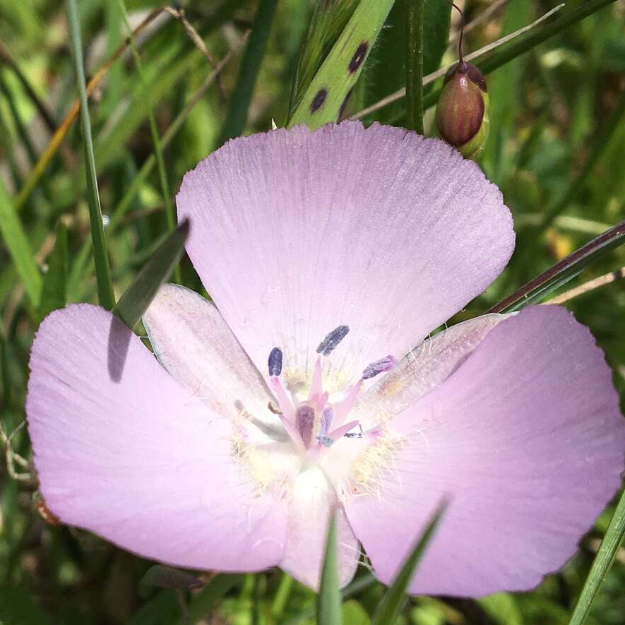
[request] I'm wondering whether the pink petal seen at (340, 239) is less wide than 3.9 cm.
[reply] yes
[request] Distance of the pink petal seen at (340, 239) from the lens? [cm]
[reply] Approximately 12.1 cm.
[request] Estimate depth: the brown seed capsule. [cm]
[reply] 11.2 cm, roughly.
